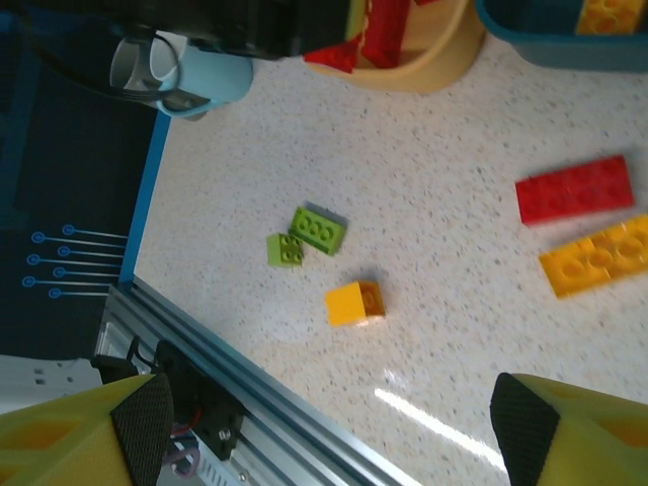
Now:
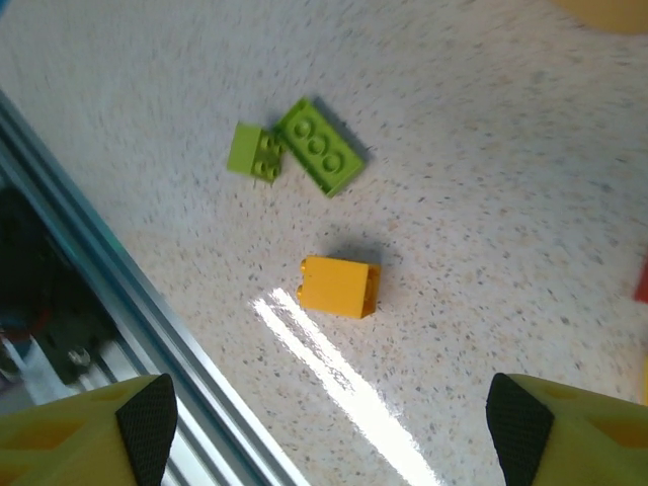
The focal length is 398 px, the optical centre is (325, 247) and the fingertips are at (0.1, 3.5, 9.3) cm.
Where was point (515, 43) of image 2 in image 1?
[396, 120]
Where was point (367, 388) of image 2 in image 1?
[401, 371]
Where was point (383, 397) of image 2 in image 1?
[413, 372]
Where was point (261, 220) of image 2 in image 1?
[303, 290]
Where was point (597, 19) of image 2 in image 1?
[430, 87]
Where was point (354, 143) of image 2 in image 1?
[335, 218]
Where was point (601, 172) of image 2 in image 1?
[473, 162]
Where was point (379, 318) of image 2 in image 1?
[389, 317]
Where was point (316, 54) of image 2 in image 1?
[299, 180]
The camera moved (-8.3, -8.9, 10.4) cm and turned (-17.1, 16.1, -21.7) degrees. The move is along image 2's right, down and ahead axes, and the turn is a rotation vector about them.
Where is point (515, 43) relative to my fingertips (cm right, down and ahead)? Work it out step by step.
In image 1: (396, 120)
Lens distortion: small
Without the rotation = (396, 120) rotated by (17.1, -16.1, 21.7) degrees = (358, -1)
Parallax in x = 358 - 515 = -157 px
Pixels from centre = 358 - 325 = 33 px
Depth = (focal length * move right - pixels from centre * move ahead) / parallax = (398 * (-8.3) - 33 * 10.4) / (-157) = (-3303.4 - 343.2) / (-157) = -3646.6 / (-157) = 23.2 cm
Right of the camera ~ 11.3 cm
Down from the camera ~ -12.1 cm
From the fingertips = (right, down, depth) - fingertips = (11.3, -12.1, 23.2) - (0.1, 3.5, 9.3) = (11.2, -15.6, 13.9) cm
Is that point where the fingertips would close? no
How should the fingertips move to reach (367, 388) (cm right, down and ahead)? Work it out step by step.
In image 1: (401, 371)
Lens distortion: small
Without the rotation = (401, 371) rotated by (17.1, -16.1, 21.7) degrees = (262, 248)
Parallax in y = 248 - 388 = -140 px
Pixels from centre = 248 - 247 = 1 px
Depth = (focal length * move down - pixels from centre * move ahead) / parallax = (398 * (-8.9) - 1 * 10.4) / (-140) = (-3542.2 - 10.4) / (-140) = -3552.6 / (-140) = 25.4 cm
Right of the camera = (x - centre x) * depth / focal length = (367 - 325) * 25.4 / 398 = 2.7 cm
Down from the camera = (y - centre y) * depth / focal length = (388 - 247) * 25.4 / 398 = 9.0 cm
From the fingertips = (right, down, depth) - fingertips = (2.7, 9.0, 25.4) - (0.1, 3.5, 9.3) = (2.6, 5.5, 16.1) cm
Is that point where the fingertips would close? no
